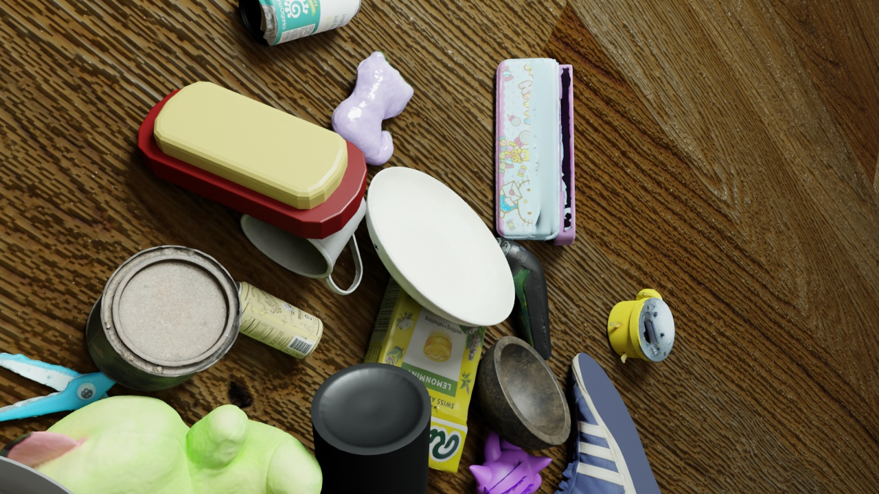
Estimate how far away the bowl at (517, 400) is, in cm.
66.3
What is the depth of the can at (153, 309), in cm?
44.5
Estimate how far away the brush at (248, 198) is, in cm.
47.5
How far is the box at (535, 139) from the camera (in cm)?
75.2
